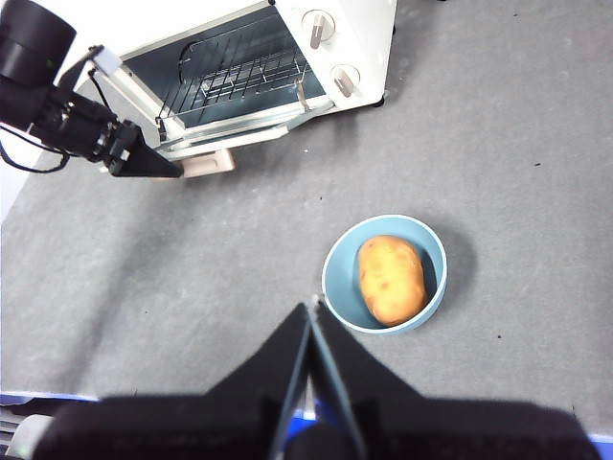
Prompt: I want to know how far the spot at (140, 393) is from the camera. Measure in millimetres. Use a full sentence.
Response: In this image, the depth of the spot at (140, 393) is roughly 532 millimetres.

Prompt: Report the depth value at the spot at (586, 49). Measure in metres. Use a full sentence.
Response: The distance between the lens and the spot at (586, 49) is 0.486 metres.

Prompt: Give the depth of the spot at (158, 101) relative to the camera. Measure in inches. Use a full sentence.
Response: In this image, the depth of the spot at (158, 101) is roughly 25.0 inches.

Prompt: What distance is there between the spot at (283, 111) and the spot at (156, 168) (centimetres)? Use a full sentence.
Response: A string stretched from the spot at (283, 111) to the spot at (156, 168) would measure 19.3 centimetres.

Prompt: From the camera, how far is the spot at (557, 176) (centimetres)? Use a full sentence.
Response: From the viewpoint of this photo, the spot at (557, 176) is 43.0 centimetres away.

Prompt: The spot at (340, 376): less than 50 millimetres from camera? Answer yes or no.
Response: No

